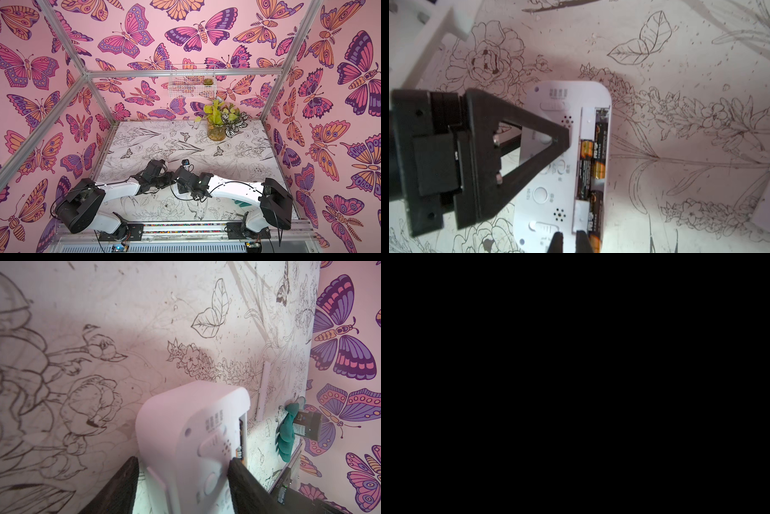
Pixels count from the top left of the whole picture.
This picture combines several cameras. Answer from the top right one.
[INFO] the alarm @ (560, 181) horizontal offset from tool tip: left: 7 millimetres
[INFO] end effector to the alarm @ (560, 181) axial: 58 millimetres
